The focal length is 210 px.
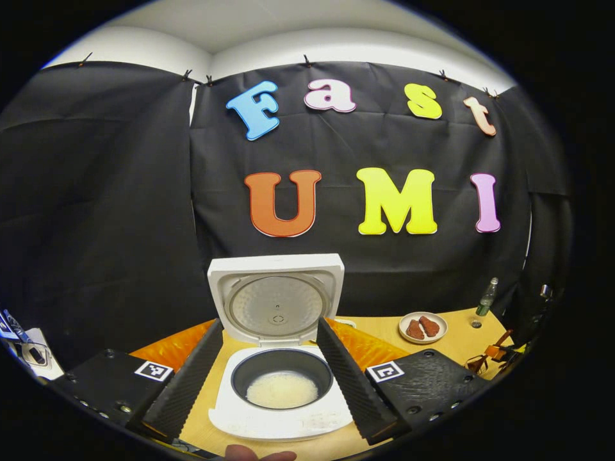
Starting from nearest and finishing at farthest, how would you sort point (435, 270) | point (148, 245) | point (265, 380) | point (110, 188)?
point (265, 380) → point (110, 188) → point (148, 245) → point (435, 270)

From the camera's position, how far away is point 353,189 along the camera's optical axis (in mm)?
771

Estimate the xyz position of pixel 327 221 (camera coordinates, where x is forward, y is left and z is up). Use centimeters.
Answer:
(80.0, -8.0, 4.1)

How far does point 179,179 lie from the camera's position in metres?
0.73

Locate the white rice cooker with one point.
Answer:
(278,416)

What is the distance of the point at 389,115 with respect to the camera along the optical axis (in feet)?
2.28

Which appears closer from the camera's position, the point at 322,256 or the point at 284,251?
the point at 322,256

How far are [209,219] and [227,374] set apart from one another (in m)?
0.73

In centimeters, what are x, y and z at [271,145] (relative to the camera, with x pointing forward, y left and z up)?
(81.2, 14.7, 42.6)

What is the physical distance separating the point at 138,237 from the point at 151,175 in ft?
0.94

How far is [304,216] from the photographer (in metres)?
0.81

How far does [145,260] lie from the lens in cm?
59.8

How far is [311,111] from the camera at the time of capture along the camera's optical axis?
0.76 m

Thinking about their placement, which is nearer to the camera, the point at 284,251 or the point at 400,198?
the point at 400,198

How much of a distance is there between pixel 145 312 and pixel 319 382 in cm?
72.5

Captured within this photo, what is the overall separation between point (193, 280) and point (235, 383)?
66.9 centimetres

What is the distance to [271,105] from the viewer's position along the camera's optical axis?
30.23 inches

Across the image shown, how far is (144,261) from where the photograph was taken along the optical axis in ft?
1.95
